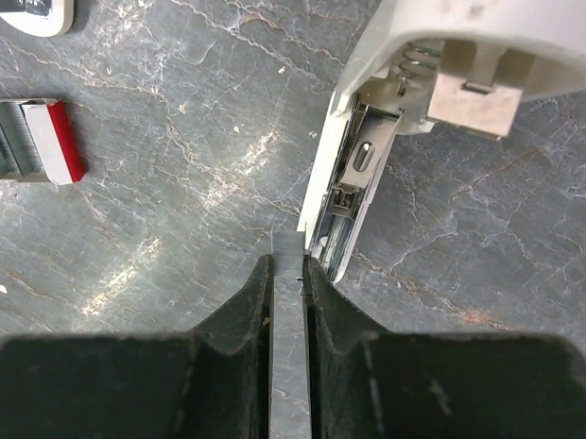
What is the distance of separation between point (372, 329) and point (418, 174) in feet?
0.36

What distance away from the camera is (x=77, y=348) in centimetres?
3.3

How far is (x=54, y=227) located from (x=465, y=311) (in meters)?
0.24

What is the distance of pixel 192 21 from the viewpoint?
147 mm

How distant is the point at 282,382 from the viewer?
25.8cm

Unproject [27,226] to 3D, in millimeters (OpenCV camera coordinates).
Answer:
(-150, 4, 207)

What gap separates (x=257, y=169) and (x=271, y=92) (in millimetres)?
37

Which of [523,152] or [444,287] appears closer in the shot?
[523,152]

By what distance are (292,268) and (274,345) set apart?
111mm

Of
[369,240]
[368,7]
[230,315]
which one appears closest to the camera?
[230,315]

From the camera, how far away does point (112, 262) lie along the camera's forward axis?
21.5 centimetres

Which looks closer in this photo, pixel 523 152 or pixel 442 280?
pixel 523 152

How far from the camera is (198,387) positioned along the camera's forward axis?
3.7 centimetres

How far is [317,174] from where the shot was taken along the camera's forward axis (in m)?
0.16

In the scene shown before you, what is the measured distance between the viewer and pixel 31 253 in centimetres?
21.7

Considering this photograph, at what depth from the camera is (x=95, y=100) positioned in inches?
6.56

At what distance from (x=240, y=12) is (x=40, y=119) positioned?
0.10m

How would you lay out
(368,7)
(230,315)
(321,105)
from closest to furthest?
1. (230,315)
2. (368,7)
3. (321,105)

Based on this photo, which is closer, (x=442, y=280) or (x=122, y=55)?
(x=122, y=55)

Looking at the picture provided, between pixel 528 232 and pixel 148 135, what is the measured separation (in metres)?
0.19

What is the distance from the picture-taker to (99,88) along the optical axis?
164mm

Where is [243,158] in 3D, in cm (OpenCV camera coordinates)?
(-2.3, -2.9, 17.5)

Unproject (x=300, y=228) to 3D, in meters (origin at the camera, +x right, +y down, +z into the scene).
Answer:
(0.004, 0.005, 0.190)
